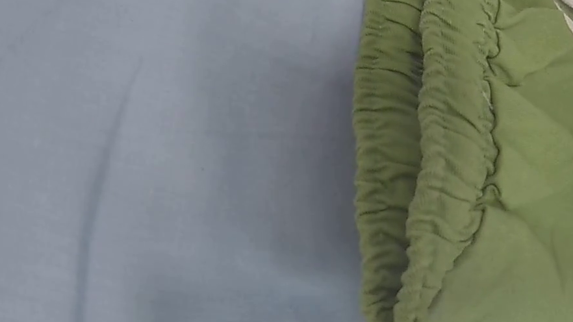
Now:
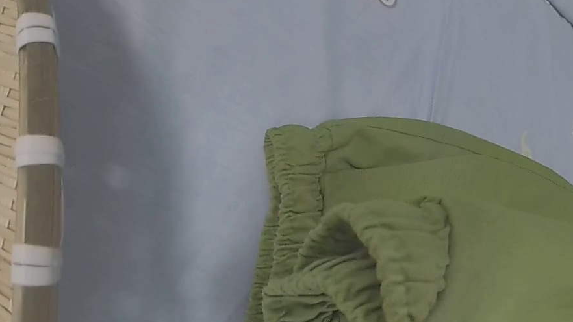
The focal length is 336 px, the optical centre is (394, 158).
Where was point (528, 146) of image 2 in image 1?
out of view
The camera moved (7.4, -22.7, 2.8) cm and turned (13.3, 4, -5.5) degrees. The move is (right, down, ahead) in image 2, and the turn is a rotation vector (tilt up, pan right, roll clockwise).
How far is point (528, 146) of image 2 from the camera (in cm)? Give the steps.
In image 1: out of view, so can't triangulate
Estimated depth ≈ 36.1 cm
